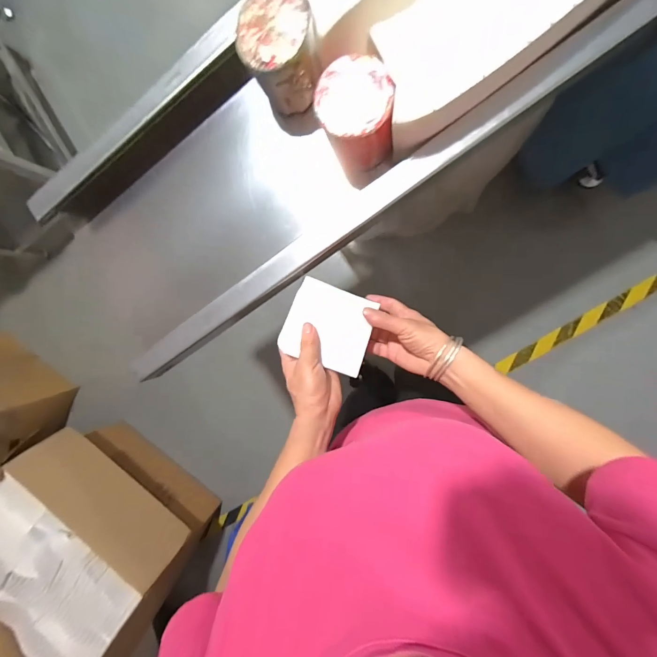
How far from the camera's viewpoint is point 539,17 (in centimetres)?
30.8

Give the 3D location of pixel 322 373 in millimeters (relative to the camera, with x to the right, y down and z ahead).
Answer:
(-7, 54, 403)

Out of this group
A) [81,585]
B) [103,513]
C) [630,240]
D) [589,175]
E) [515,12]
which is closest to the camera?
[515,12]

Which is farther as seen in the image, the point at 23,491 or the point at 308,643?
the point at 23,491

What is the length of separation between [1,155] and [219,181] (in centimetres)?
92.6

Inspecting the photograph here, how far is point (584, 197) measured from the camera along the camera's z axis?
3.860ft

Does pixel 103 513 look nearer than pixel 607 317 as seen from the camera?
No

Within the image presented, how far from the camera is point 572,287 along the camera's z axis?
1386mm

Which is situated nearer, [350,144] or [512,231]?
[350,144]

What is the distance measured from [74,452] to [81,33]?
1.75 meters

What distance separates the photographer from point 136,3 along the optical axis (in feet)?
4.61

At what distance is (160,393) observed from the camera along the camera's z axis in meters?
1.49

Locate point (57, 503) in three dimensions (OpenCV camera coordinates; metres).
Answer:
(-1.008, 0.653, 1.261)

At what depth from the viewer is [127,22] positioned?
1426 millimetres

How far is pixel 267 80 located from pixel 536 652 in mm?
509

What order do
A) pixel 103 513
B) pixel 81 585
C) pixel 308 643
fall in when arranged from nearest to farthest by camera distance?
pixel 308 643 < pixel 81 585 < pixel 103 513

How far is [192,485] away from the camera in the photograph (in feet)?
4.80

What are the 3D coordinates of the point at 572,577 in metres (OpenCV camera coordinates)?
(0.114, 0.116, 0.158)

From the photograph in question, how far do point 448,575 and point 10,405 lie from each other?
67.22 inches

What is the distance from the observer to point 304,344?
1.372 feet

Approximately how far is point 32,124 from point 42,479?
146.5 centimetres

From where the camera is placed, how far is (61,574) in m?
0.99

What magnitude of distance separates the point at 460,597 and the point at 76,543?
1.30m
